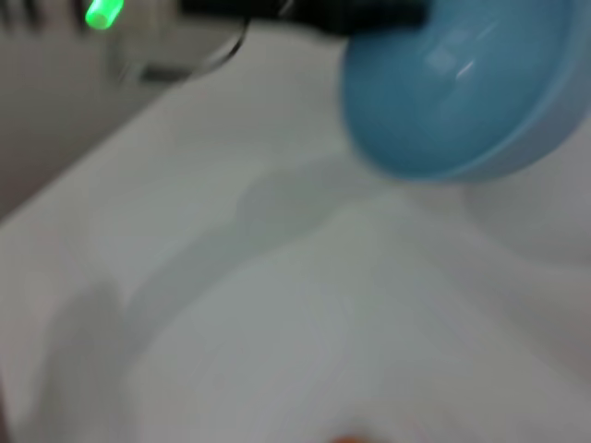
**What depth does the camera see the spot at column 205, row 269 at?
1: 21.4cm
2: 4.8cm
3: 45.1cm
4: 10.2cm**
3

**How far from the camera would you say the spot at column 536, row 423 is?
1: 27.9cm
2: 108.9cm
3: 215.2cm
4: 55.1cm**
1

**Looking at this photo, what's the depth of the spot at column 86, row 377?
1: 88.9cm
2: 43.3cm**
2

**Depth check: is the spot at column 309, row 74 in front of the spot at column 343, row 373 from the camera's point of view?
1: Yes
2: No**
2

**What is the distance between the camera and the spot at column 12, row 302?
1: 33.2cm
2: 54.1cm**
2

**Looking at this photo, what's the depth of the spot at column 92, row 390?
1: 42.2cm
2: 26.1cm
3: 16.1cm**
1

